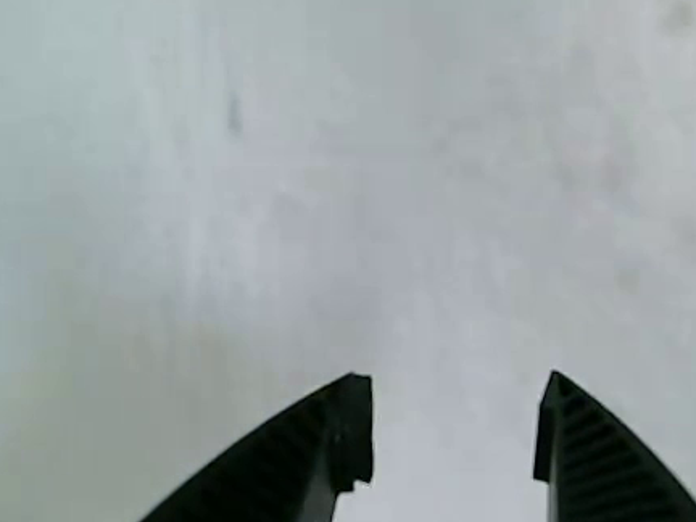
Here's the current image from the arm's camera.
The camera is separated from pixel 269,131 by 23.1 cm.
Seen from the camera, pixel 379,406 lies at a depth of 20.5 cm.
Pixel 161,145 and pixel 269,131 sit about 3.7 cm from each other.
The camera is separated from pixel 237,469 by 10.6 cm.
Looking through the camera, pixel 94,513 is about 22.4 cm away.
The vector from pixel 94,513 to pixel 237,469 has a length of 14.1 cm.
